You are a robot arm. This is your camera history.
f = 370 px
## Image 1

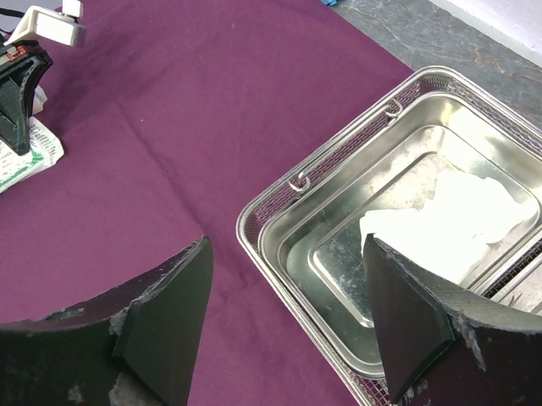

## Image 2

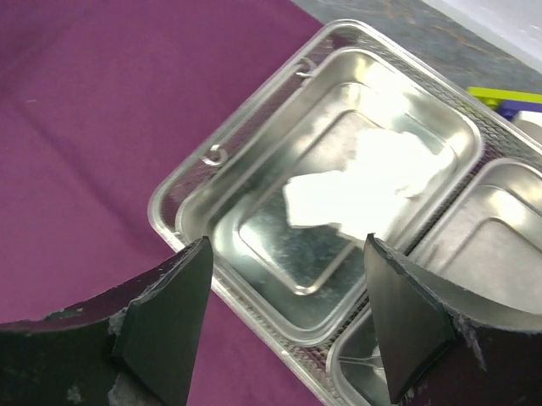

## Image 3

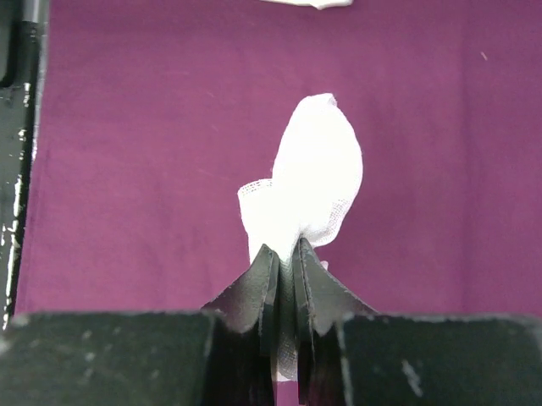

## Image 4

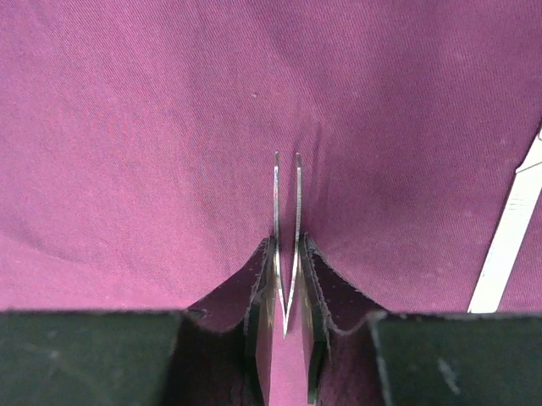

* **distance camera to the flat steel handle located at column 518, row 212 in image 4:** 12.4 centimetres
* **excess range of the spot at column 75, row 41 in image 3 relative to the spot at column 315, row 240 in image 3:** 13.2 centimetres
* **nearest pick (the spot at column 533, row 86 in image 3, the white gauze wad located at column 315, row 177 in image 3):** the white gauze wad located at column 315, row 177 in image 3
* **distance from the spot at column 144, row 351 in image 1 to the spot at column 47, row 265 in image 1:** 40.4 centimetres
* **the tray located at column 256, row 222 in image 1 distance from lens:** 31.9 centimetres
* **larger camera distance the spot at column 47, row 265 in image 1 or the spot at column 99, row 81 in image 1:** the spot at column 99, row 81 in image 1
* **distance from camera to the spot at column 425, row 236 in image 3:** 23.7 centimetres
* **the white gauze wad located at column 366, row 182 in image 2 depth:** 33.7 centimetres
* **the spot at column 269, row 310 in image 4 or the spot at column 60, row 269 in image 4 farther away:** the spot at column 60, row 269 in image 4
